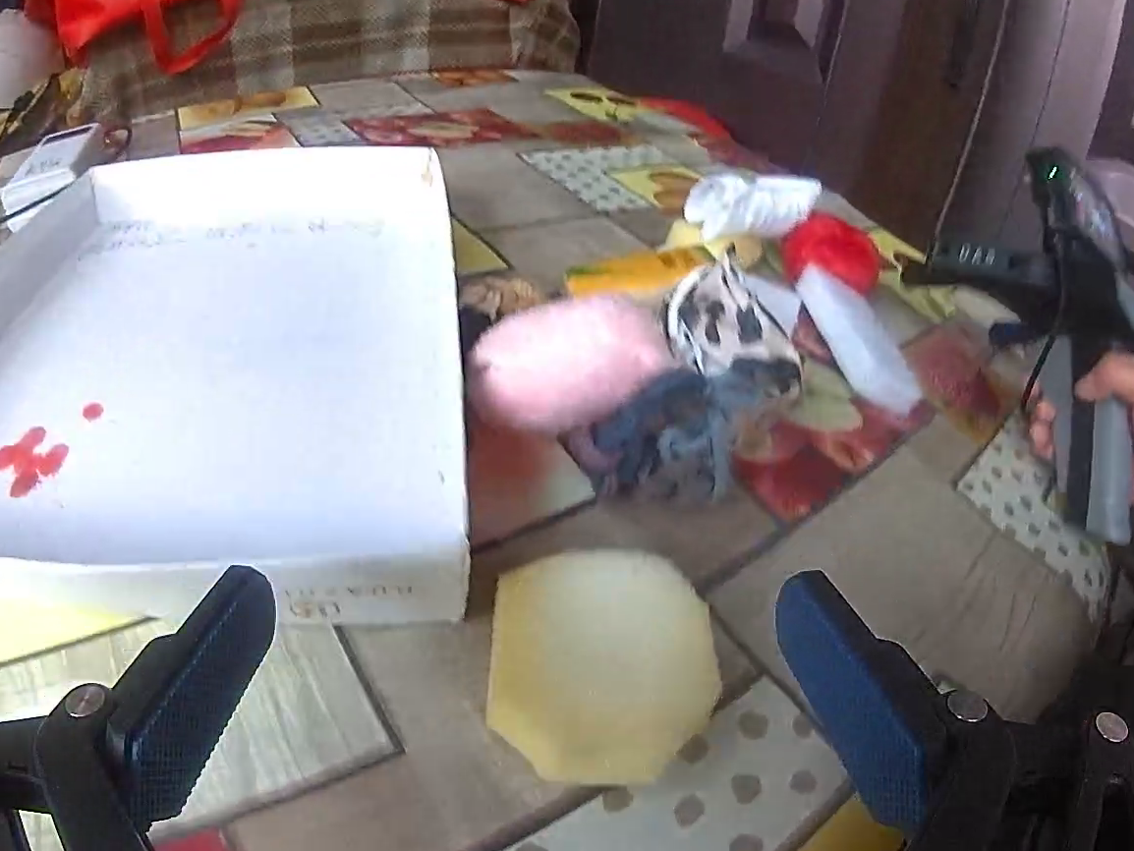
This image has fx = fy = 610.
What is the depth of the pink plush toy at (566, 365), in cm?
21.9
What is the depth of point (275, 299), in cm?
28.8
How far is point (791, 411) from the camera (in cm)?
25.5
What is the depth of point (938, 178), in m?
0.524
